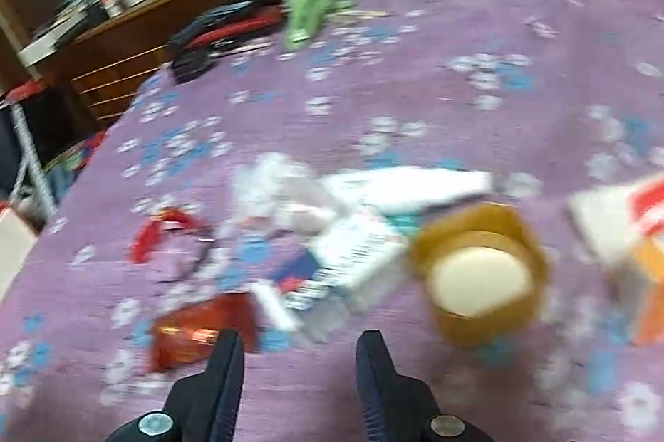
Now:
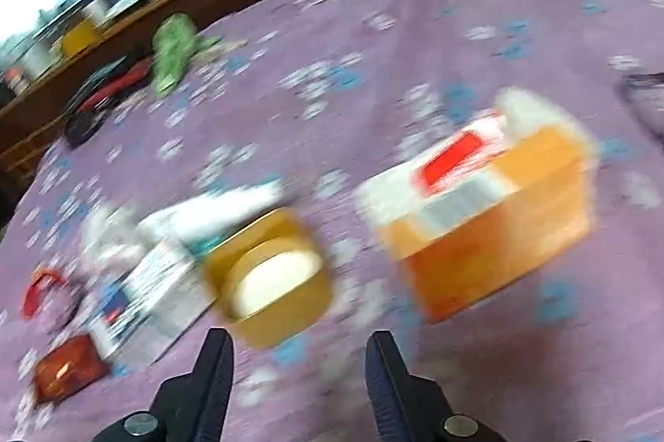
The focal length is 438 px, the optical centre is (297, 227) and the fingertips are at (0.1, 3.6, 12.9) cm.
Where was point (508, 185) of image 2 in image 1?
out of view
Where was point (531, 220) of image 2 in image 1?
out of view
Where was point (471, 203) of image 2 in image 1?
out of view
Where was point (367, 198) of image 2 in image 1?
[577, 210]
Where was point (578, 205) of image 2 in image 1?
out of view
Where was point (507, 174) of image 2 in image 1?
out of view
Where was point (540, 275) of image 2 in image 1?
out of view
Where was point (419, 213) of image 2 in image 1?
out of view
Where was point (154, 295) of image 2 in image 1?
[356, 268]
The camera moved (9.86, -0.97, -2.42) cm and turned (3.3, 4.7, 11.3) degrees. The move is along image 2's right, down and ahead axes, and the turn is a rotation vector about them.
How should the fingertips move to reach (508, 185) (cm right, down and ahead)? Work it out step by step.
Match in image 1: out of view, so can't triangulate
Estimated depth ≈ 16.9 cm
Right of the camera ≈ 8.9 cm
Down from the camera ≈ -1.8 cm
Offset = (right, down, depth) - fingertips = (8.9, -1.8, 16.9) - (0.1, 3.6, 12.9) = (8.8, -5.4, 4.0) cm
If I closed now, would that point be between the fingertips? no
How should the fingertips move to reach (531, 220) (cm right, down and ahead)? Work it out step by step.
Match in image 1: out of view, so can't triangulate
Estimated depth ≈ 17.4 cm
Right of the camera ≈ 10.3 cm
Down from the camera ≈ -0.3 cm
Offset = (right, down, depth) - fingertips = (10.3, -0.3, 17.4) - (0.1, 3.6, 12.9) = (10.2, -3.9, 4.5) cm
If I closed now, would that point be between the fingertips? no
